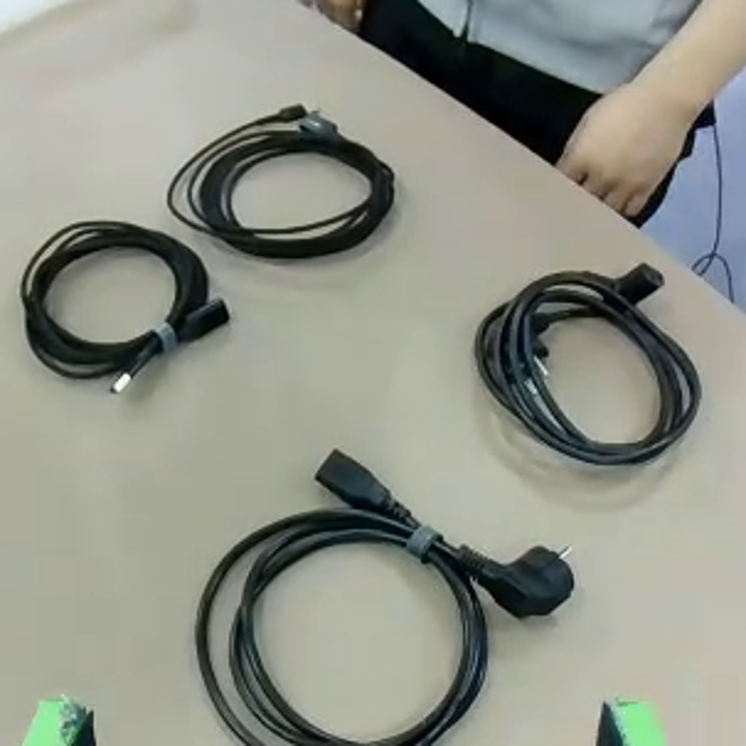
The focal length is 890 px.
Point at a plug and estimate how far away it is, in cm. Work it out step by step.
Position in the image: (528, 587)
Endpoints: (481, 587), (574, 579)
Size in pixels = sqrt((574 - 481)^2 + (587 - 579)^2) = 93 px
Real size: about 5.4 cm
Distance = focal length * real size / size in pixels = 890 * 5.4 / 93 = 51.7 cm
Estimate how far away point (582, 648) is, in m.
0.50
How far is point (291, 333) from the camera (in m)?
0.60
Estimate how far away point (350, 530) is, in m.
0.53
